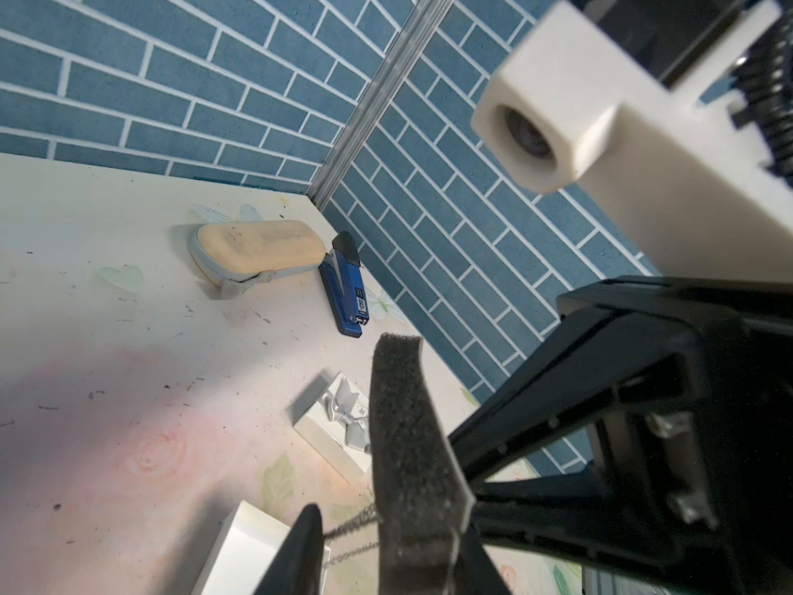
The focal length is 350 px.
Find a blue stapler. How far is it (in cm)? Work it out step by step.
Location: (340, 266)
Endpoints: (334, 238), (351, 336)
Size in pixels = √((351 - 334)² + (336 - 238)²) = 99 px
Real size ≈ 14.7 cm
Depth = focal length · real size / size in pixels = 350 · 14.7 / 99 = 52.0 cm
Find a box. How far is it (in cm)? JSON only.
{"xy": [323, 431], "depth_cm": 31.3}
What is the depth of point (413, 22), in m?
0.573
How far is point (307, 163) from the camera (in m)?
0.662
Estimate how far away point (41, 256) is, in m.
0.275
